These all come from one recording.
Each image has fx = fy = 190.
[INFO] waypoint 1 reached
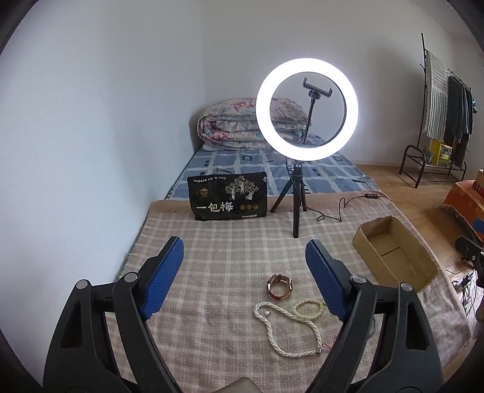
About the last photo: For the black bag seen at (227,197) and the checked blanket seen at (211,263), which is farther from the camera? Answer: the black bag
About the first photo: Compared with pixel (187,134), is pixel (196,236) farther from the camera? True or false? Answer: false
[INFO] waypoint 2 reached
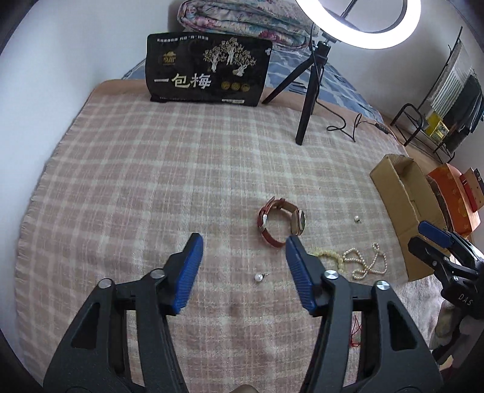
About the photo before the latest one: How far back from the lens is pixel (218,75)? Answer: 1372 millimeters
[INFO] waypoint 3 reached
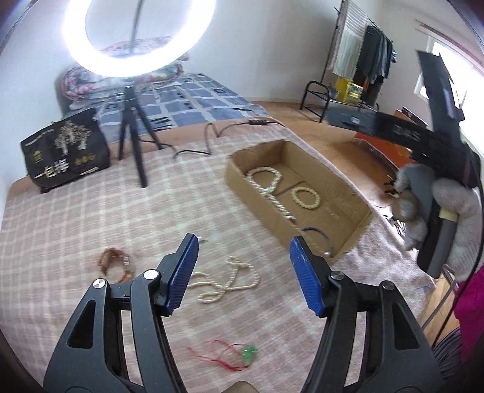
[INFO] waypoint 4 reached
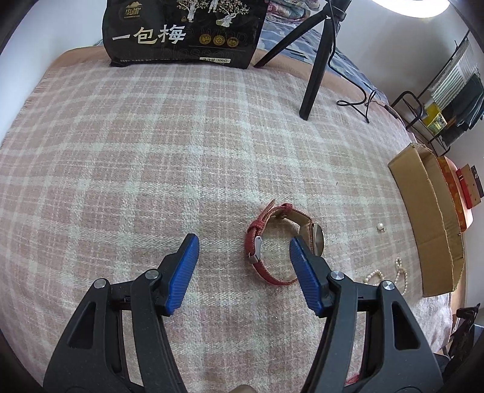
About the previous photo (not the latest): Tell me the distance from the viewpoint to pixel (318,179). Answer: 377 millimeters
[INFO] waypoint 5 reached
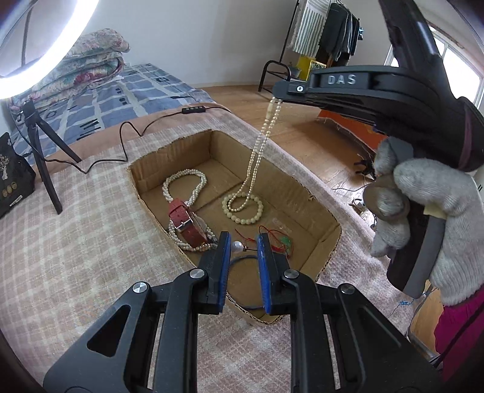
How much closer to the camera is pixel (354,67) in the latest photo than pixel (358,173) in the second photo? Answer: 258 millimeters
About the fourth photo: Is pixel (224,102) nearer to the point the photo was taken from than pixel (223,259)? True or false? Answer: false
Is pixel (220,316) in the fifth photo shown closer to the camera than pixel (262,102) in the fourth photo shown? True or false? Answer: true
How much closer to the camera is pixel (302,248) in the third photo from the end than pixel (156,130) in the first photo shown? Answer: 562 millimeters
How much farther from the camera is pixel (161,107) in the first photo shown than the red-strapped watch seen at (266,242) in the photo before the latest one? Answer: 540 millimeters
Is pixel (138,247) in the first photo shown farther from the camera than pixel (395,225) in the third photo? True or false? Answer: false
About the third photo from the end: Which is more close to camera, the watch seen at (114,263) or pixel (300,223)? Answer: the watch seen at (114,263)
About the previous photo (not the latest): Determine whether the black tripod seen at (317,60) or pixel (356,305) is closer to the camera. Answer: pixel (356,305)
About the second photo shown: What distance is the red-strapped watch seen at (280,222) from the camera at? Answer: 234 millimeters
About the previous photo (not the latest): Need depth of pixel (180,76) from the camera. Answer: 203 millimeters
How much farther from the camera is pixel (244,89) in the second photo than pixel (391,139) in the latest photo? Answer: 236 millimeters
